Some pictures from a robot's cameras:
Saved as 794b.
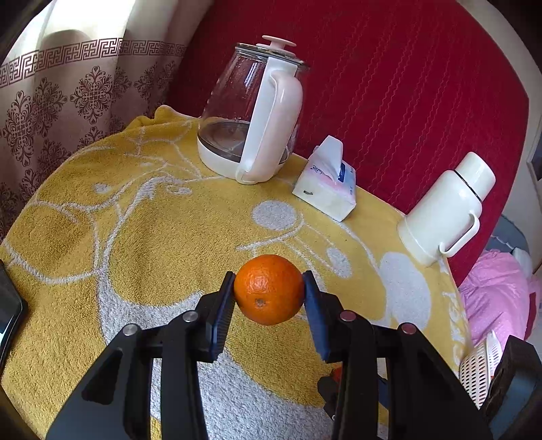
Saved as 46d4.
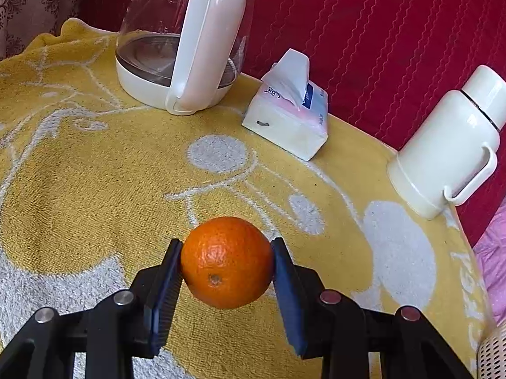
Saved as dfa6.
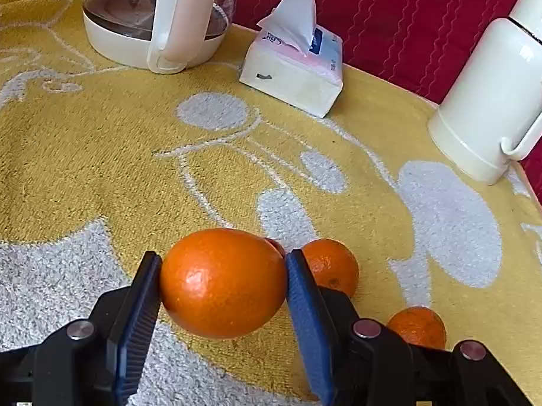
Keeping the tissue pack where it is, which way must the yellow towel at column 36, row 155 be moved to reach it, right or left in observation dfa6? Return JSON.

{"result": "right"}

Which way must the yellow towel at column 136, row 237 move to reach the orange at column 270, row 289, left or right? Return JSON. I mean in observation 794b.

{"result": "right"}

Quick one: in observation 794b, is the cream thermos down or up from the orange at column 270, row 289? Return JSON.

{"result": "up"}

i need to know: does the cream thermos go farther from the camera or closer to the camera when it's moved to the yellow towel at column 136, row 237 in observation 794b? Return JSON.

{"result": "closer"}

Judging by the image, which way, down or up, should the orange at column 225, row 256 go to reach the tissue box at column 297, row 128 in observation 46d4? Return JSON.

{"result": "up"}

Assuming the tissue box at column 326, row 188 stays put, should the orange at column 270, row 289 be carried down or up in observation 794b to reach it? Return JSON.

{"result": "up"}

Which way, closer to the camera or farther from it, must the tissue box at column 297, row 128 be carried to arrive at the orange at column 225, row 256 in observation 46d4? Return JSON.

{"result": "closer"}

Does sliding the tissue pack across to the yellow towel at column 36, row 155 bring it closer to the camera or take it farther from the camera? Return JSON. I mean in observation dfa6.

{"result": "closer"}

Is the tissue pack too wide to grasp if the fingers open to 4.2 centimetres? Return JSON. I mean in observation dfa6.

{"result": true}

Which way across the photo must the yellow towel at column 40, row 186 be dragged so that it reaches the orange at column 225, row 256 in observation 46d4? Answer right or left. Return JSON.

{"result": "right"}

